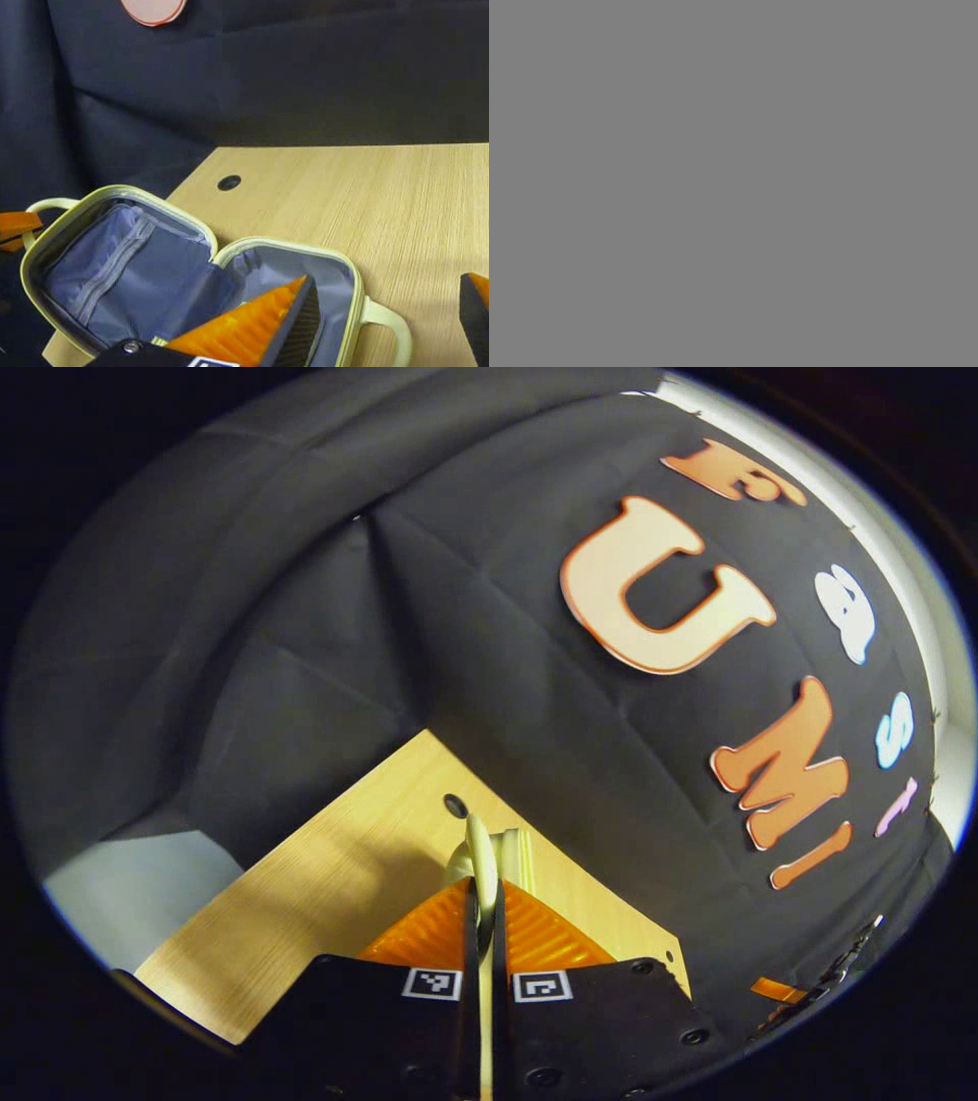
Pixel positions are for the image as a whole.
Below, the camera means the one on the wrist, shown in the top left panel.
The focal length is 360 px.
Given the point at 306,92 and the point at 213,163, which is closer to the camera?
the point at 306,92

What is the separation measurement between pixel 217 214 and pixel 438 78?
46.8 centimetres

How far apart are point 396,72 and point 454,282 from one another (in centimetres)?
36.1

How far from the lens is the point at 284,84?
0.60 m

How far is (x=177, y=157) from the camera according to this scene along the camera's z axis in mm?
903

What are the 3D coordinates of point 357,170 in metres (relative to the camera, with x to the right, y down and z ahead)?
(0.201, -0.026, 0.616)

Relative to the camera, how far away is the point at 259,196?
2.183 feet

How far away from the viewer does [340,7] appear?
440 millimetres

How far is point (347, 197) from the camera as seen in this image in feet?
1.86

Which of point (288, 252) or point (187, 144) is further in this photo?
point (187, 144)

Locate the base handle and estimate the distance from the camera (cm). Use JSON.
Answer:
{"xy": [384, 362], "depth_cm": 32.4}

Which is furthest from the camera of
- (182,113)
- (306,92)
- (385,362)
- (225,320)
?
(182,113)

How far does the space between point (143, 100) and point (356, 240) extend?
60.9cm

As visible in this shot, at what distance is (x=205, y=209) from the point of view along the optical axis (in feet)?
2.29

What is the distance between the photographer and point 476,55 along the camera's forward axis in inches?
15.59

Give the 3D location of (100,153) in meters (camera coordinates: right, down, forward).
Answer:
(-0.429, -0.084, 0.975)

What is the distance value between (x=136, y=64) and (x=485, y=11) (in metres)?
0.68

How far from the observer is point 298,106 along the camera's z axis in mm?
636
